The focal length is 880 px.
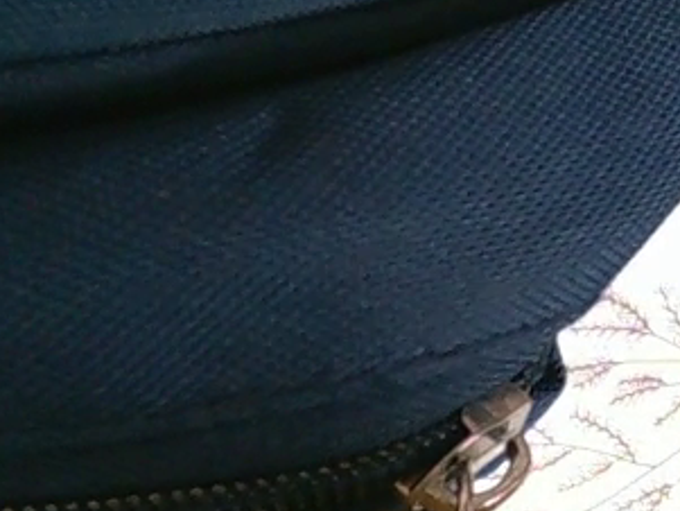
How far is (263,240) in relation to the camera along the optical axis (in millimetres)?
96

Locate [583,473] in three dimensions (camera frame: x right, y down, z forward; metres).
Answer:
(0.061, 0.054, 0.214)

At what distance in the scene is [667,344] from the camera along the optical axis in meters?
0.218

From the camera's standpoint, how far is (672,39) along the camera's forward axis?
106 mm

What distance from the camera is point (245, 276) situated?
0.095m

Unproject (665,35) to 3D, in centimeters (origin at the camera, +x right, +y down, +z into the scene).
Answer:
(4.0, -2.8, 10.5)

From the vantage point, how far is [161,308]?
95mm

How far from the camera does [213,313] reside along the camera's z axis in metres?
0.095

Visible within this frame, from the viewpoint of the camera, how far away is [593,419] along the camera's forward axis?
21.3 centimetres

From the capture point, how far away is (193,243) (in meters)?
0.096

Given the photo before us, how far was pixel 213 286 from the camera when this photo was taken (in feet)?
0.313
